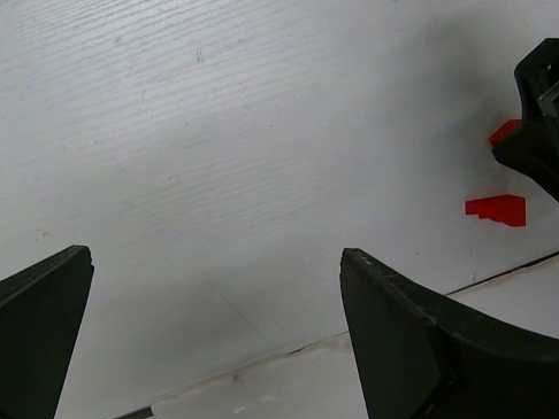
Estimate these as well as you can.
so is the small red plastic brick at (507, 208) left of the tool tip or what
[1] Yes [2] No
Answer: 2
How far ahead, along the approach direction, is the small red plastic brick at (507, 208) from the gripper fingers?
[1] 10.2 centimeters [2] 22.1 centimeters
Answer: 1
